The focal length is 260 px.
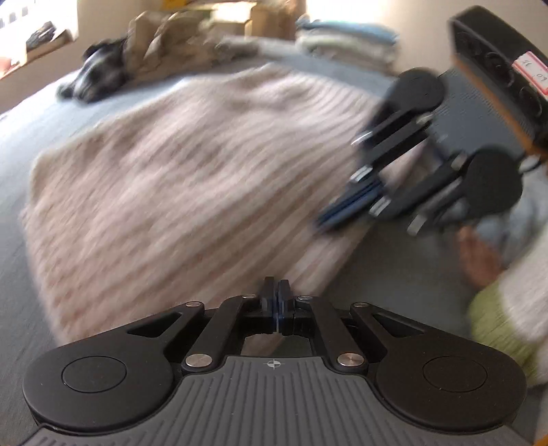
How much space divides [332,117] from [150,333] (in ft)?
0.857

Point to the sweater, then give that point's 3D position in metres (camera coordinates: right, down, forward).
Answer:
(178,164), at (-0.073, -0.046, 0.180)

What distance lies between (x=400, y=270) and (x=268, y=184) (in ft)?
0.376

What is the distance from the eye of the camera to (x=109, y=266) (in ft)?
0.417

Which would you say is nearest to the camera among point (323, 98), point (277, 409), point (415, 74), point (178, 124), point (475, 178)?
point (277, 409)

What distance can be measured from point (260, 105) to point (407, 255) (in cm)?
19.9

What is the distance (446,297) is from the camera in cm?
15.9

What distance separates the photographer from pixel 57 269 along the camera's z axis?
0.117m

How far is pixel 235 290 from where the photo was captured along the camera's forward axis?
0.133m

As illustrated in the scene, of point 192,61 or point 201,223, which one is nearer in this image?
point 201,223

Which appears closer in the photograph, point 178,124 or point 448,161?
point 448,161

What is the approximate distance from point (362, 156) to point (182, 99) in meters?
0.189

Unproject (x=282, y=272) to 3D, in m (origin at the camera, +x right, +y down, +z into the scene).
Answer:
(0.004, 0.027, 0.145)

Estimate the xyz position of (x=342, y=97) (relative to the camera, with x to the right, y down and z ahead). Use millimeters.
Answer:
(89, -169, 303)

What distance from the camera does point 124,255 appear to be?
133 millimetres

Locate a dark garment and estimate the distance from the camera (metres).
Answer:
(96, 75), 0.342 metres

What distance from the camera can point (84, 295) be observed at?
0.113 m

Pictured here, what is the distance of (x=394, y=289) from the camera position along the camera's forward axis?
0.162 m

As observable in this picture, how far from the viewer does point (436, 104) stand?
0.127 m
